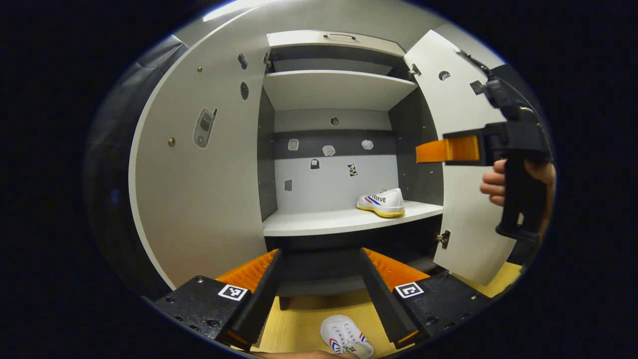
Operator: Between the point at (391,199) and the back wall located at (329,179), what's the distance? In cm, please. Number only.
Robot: 29
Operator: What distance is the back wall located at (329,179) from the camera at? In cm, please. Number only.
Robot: 59
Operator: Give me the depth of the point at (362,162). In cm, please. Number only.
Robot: 60
